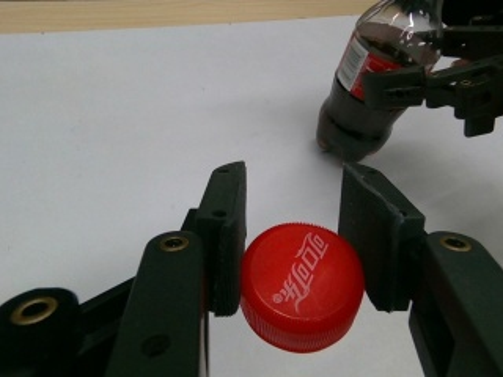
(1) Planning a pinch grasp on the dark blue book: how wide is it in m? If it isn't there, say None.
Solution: None
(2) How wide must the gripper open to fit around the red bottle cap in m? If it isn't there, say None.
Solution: approximately 0.031m
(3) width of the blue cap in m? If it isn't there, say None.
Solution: None
